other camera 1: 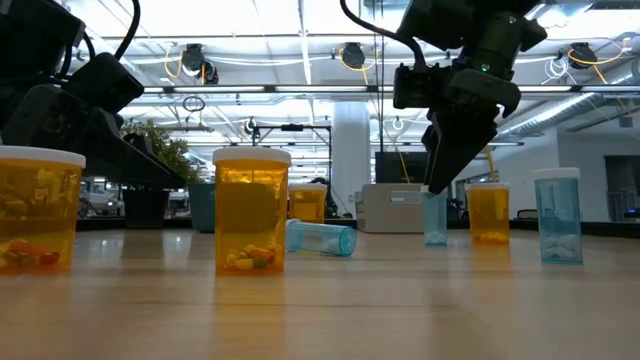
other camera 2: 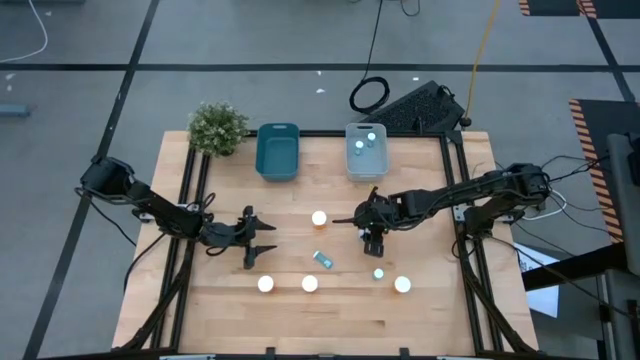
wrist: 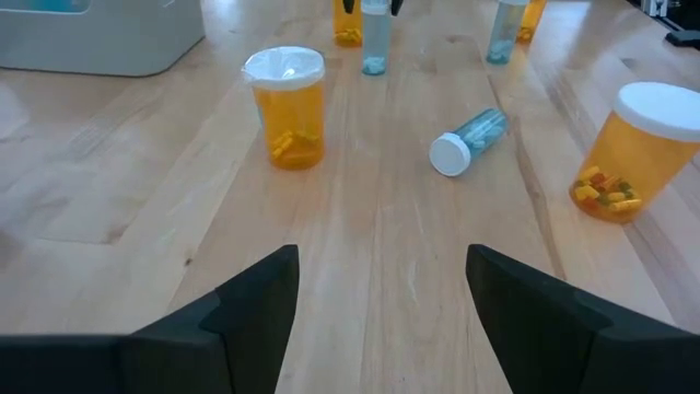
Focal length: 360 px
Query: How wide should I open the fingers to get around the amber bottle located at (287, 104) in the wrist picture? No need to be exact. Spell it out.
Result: Four centimetres.
